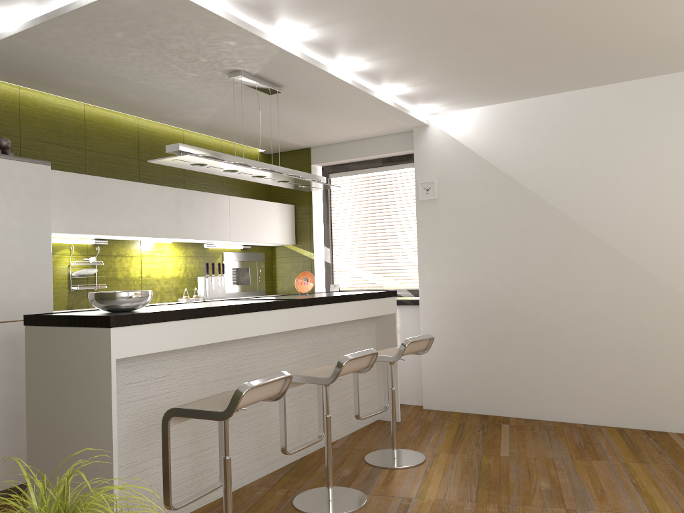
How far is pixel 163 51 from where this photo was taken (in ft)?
11.8

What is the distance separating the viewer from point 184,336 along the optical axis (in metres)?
3.01

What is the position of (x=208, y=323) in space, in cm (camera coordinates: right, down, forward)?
(-71, 36, 317)

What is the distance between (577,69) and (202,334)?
131 inches

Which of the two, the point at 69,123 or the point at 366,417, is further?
the point at 69,123

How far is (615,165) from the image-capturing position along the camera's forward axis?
4753 mm

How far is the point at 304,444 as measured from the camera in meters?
3.48

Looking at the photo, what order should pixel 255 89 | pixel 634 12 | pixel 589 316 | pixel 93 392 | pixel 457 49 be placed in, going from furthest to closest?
pixel 589 316, pixel 255 89, pixel 457 49, pixel 634 12, pixel 93 392

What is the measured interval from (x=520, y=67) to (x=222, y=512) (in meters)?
3.57

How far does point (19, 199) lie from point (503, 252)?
12.4 ft

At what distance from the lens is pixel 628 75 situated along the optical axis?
458 cm

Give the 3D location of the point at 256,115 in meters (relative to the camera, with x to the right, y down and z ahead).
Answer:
(-0.73, -1.20, 5.05)

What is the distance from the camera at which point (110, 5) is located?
9.70ft

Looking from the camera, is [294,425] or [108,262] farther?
[108,262]

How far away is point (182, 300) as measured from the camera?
5.28 metres

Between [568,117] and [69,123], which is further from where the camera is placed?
[568,117]

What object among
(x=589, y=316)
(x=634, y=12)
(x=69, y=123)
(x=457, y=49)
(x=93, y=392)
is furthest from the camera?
(x=589, y=316)

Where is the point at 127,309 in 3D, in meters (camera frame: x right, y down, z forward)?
(-1.09, 0.27, 3.01)

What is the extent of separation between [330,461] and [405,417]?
6.71ft

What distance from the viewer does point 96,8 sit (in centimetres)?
299

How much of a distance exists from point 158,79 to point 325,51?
118 centimetres

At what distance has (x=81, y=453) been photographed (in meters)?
2.73

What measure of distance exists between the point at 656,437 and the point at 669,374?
19.3 inches
